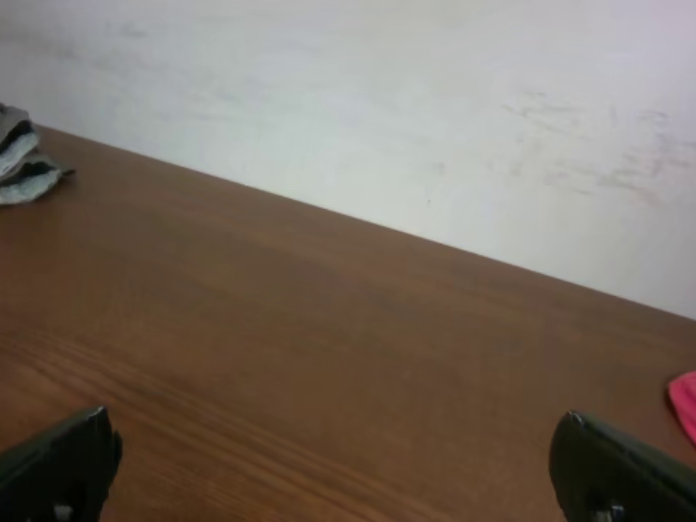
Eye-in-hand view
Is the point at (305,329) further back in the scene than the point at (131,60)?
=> no
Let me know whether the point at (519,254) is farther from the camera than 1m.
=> no
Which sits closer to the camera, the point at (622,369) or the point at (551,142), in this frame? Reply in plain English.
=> Looks like the point at (622,369).
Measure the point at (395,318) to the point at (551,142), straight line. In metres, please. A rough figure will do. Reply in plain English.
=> approx 0.28m
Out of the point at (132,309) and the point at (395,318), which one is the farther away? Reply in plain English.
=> The point at (395,318) is further away.
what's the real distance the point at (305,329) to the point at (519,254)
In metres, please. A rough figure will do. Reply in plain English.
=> Best guess: 0.33m.
